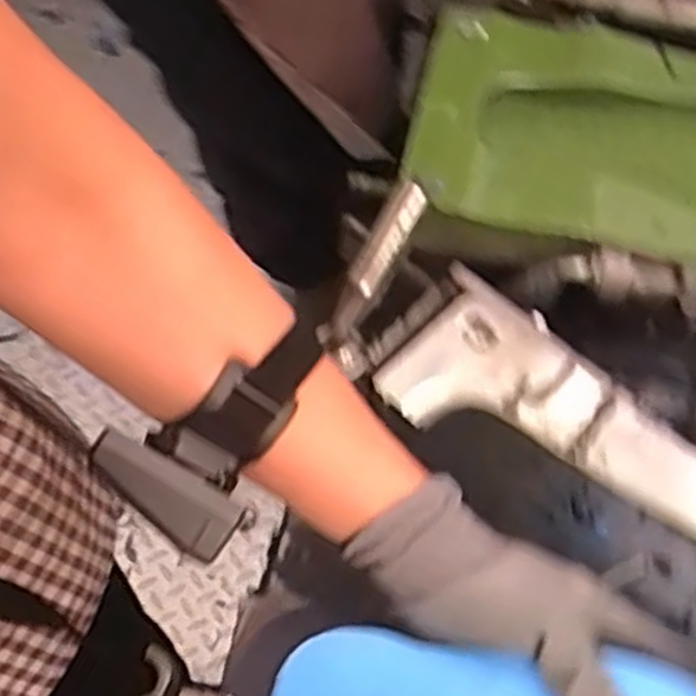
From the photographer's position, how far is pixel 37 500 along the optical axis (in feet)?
1.803

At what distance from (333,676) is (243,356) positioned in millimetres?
162

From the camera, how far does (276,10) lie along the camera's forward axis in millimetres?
909

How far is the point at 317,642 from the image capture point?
428mm

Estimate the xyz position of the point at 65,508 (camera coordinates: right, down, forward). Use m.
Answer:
(-0.176, 0.104, 0.580)

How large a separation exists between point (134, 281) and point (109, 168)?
43 mm

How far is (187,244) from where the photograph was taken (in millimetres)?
377

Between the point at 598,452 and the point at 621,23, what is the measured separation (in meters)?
0.330

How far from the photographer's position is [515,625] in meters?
0.394

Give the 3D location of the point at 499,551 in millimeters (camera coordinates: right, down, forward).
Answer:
(73, 98, 407)

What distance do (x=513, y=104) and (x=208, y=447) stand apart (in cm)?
36.0

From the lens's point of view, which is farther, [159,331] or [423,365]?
[423,365]

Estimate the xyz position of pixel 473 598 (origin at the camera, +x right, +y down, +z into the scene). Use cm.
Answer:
(5.9, 11.9, 40.0)

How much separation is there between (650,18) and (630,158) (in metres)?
0.103

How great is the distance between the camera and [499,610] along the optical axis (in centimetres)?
39.4

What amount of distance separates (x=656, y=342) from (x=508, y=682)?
1.188ft

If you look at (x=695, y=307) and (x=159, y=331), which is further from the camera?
(x=695, y=307)

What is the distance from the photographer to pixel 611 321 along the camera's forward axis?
0.694 meters

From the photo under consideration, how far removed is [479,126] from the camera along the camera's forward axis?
0.608 meters

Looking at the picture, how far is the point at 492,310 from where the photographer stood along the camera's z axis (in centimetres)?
54.8
